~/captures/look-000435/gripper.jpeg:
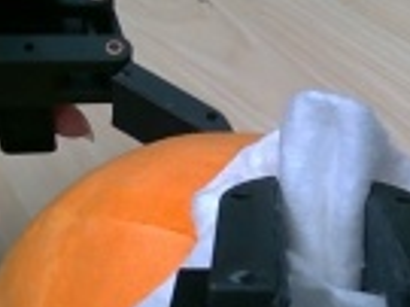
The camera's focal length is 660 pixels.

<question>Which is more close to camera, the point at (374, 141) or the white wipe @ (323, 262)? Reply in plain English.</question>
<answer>the white wipe @ (323, 262)</answer>
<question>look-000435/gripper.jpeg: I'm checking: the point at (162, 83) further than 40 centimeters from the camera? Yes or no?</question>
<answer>no</answer>
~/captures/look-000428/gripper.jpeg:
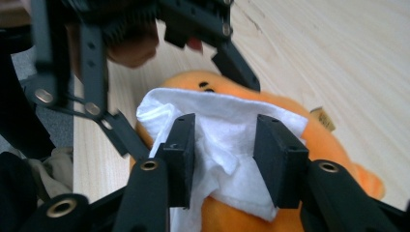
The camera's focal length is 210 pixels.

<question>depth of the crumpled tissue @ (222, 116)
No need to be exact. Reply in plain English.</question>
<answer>Depth: 12 centimeters.</answer>
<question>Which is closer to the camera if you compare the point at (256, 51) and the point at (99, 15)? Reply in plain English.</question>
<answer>The point at (99, 15) is closer.</answer>
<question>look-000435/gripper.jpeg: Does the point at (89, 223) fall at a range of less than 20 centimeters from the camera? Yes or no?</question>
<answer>yes</answer>
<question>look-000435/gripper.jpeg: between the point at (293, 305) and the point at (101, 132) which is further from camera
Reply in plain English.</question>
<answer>The point at (101, 132), by depth.</answer>
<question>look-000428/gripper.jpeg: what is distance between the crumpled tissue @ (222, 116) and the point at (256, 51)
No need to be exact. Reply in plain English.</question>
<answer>20 centimeters</answer>
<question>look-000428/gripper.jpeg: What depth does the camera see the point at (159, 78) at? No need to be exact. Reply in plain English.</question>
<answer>Roughly 25 centimeters.</answer>
